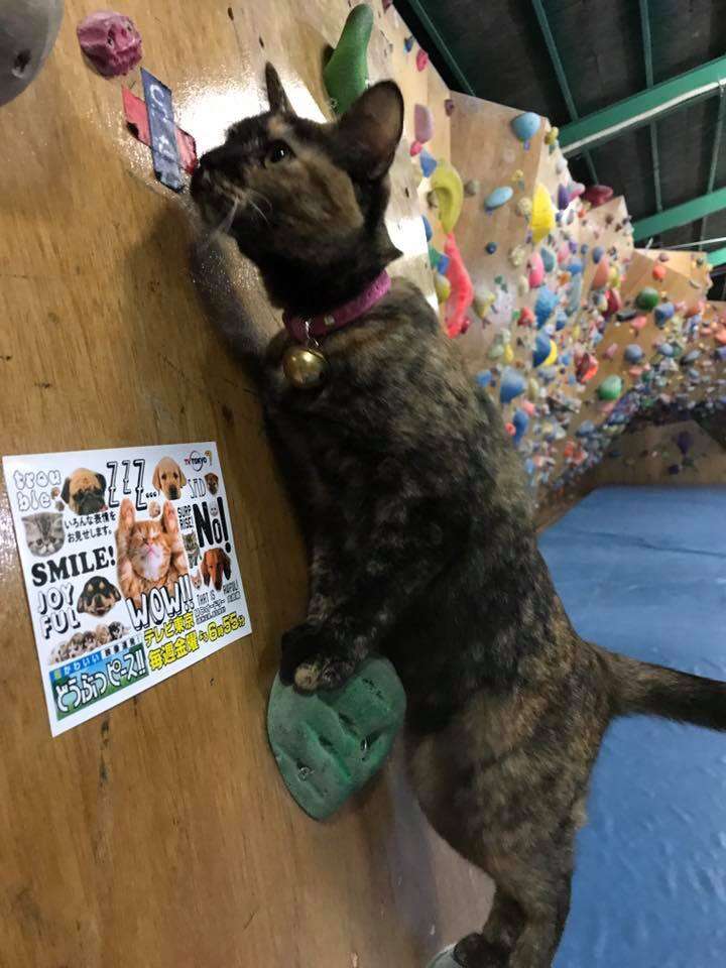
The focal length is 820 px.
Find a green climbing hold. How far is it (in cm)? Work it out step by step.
Position in the image: (334, 734)
Edge pixels: (287, 789), (392, 668)
Apparent size = √((392 − 287)² + (789 − 668)²) = 160 px
Physical size ≈ 11.7 cm
Distance from the camera = focal length × physical size ÷ apparent size = 820 × 11.7 ÷ 160 = 60.0 cm
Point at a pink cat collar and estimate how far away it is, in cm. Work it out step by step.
Position in the image: (339, 314)
Edge pixels: (290, 335), (389, 286)
Apparent size = √((389 − 290)² + (335 − 286)²) = 110 px
Physical size ≈ 8.4 cm
Distance from the camera = focal length × physical size ÷ apparent size = 820 × 8.4 ÷ 110 = 62.6 cm
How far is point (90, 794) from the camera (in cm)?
43.8
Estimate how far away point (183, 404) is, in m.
0.551
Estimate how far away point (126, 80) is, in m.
0.539
